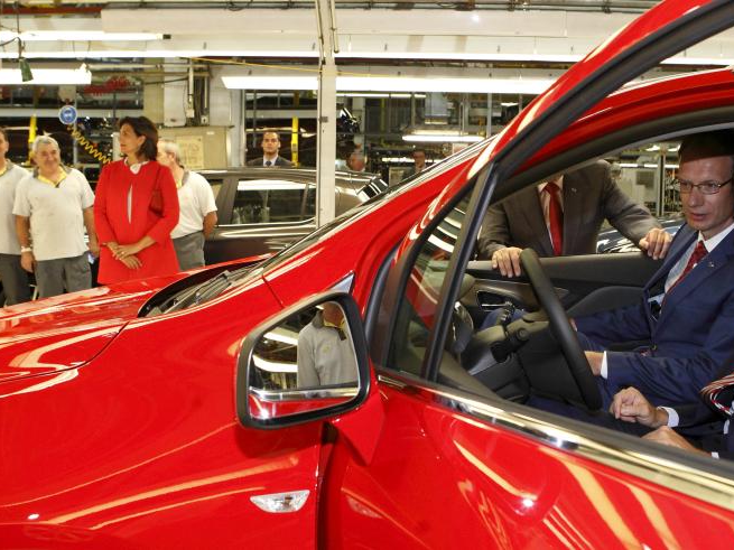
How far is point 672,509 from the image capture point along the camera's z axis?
1.00m

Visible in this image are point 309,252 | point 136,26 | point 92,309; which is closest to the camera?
point 309,252

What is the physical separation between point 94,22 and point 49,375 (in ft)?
26.6

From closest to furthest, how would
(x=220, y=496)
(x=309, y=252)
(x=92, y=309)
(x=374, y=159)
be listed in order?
(x=220, y=496), (x=309, y=252), (x=92, y=309), (x=374, y=159)

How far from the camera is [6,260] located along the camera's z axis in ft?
21.3

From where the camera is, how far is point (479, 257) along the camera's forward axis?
10.3 feet

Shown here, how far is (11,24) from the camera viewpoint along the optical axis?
9.88 metres

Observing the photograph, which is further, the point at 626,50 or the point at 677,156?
the point at 677,156

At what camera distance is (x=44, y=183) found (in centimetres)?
624

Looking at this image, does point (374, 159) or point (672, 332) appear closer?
point (672, 332)

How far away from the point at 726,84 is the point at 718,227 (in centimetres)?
89

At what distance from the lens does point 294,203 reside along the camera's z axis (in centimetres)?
748

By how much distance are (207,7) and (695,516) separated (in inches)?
324

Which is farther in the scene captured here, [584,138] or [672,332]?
[672,332]

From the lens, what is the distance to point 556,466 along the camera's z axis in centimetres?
117

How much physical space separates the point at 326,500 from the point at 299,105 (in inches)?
559

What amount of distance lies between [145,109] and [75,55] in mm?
3789

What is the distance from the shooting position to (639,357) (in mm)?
2365

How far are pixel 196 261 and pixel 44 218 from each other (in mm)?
1208

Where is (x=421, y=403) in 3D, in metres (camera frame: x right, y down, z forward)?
(0.09, 0.20, 1.45)

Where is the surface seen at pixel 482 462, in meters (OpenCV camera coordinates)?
(0.16, 0.26, 1.27)

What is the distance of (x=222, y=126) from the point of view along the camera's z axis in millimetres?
14095

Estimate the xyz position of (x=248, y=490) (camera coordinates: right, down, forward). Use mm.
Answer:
(-199, 361, 1570)
